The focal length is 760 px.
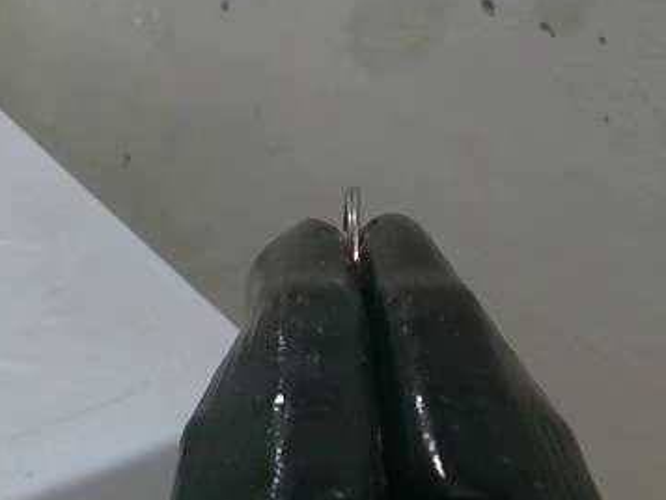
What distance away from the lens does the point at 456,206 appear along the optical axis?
1.339 feet

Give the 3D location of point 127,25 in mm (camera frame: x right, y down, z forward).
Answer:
(-197, -216, 707)

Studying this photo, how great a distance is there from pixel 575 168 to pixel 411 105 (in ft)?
0.36

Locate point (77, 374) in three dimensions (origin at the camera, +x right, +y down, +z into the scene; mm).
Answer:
(-115, 55, 337)

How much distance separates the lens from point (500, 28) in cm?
36.1

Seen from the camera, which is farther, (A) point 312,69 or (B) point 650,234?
(A) point 312,69

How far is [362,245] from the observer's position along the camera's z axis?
3.69 inches

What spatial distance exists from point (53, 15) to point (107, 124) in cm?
16.2

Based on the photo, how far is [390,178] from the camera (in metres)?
0.45

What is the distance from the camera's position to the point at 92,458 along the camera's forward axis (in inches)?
11.61

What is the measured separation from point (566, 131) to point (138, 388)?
221 millimetres

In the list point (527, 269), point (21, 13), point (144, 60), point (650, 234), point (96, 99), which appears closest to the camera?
point (650, 234)

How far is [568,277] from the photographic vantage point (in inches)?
14.21

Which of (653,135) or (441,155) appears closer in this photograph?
(653,135)

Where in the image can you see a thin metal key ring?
[353,215]

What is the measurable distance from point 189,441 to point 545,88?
12.51 inches

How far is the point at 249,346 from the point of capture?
0.07m

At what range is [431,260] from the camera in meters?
0.09
